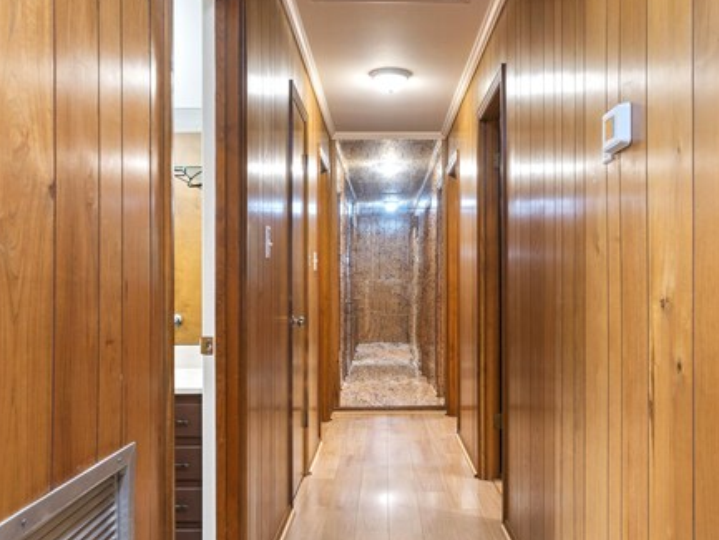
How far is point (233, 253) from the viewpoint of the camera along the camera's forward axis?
80.2 inches

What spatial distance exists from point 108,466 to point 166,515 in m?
0.32

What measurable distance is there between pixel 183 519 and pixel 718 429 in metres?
1.89

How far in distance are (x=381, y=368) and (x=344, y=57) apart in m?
5.58

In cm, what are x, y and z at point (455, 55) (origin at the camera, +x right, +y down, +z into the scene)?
(58, -127, 369)

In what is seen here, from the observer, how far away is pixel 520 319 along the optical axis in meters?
2.55

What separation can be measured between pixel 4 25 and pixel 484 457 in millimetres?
3312

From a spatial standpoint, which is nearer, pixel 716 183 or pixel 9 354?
pixel 9 354

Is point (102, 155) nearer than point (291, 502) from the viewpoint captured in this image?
Yes

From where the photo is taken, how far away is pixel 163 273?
1290 mm

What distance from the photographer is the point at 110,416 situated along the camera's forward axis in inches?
41.8

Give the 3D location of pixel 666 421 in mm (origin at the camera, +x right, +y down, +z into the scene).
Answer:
(616, 303, 1194)

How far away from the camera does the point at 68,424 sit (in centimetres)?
93

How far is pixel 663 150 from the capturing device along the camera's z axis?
1221 millimetres

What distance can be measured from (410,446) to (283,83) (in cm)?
264

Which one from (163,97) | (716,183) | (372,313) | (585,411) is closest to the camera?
(716,183)

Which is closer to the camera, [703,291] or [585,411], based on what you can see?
[703,291]

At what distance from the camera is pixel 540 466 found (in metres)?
2.20

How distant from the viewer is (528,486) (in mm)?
2384

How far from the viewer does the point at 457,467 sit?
150 inches

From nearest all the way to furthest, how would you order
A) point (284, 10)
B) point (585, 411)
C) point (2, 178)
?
point (2, 178), point (585, 411), point (284, 10)

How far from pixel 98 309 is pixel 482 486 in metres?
2.93

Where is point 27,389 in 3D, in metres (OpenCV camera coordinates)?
(-0.43, 0.16, 0.84)
